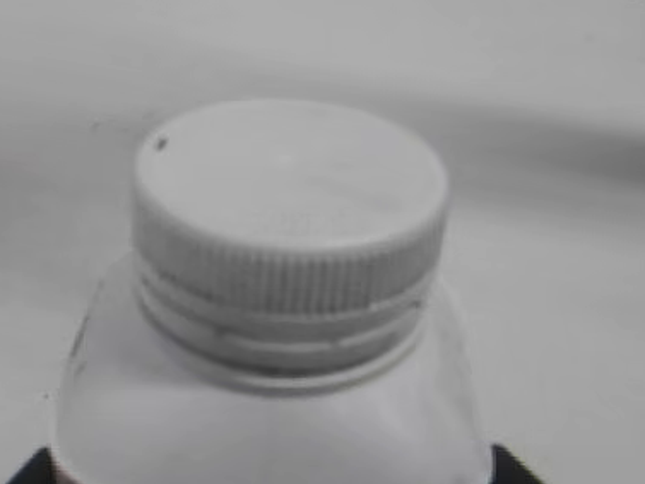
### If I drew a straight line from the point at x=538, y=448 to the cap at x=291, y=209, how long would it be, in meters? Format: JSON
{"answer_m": 0.178}

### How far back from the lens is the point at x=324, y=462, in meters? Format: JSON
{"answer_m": 0.096}

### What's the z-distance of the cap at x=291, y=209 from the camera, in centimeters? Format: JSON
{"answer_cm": 9.7}

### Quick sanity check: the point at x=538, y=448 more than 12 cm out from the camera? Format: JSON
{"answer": true}

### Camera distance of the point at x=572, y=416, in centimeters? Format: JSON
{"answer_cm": 26.2}

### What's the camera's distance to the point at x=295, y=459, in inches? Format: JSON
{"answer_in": 3.8}

